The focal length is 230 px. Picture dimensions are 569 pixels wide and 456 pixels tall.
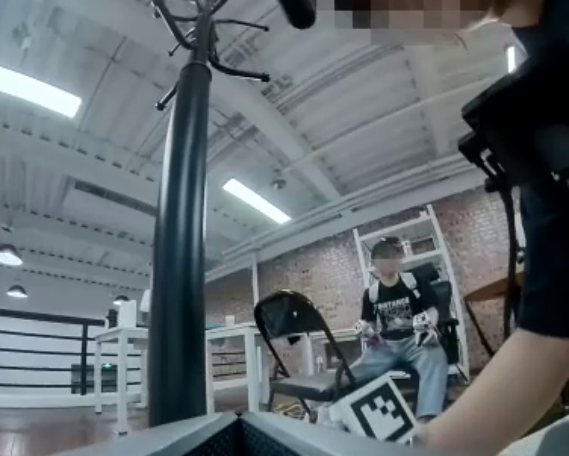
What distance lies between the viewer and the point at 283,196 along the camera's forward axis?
3.94 meters

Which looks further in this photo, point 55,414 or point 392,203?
point 392,203

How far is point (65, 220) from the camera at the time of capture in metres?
3.13

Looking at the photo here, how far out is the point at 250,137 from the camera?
2.83 m

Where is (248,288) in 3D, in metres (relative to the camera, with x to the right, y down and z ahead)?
(-0.696, 1.205, 4.473)

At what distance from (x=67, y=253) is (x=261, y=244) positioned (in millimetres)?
4707

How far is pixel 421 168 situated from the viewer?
10.004 ft

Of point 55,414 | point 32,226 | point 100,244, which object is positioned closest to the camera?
point 55,414

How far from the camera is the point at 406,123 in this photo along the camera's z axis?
9.619 feet

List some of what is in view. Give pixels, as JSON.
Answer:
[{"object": "hooks", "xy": [202, 8]}]

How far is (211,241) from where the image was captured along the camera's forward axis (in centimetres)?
449.0

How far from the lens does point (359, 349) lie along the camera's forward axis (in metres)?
2.94

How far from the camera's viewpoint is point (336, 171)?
3.61 meters

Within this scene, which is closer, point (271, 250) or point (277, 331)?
point (277, 331)

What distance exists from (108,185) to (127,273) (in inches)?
152.16

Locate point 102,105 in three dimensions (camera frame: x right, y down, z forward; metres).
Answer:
(-1.770, -1.436, 1.940)

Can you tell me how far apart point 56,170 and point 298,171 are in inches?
125.46

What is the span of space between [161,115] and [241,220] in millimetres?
2398
